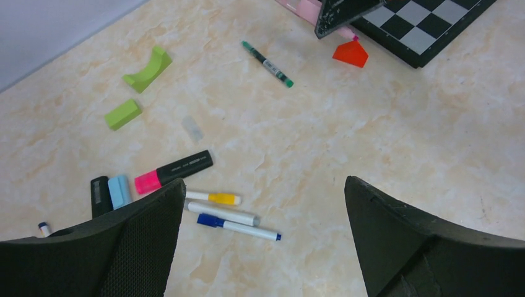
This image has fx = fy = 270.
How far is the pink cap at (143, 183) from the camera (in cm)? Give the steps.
Physical size: about 3.2 cm
Endpoints: (135, 187), (158, 179)
Apparent size = sqrt((158 - 135)^2 + (187 - 179)^2) = 24 px
Distance from the camera = focal length * physical size / apparent size = 270 * 3.2 / 24 = 36.0 cm
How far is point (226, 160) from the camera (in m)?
0.366
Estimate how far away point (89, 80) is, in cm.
44.7
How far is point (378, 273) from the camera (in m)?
0.104
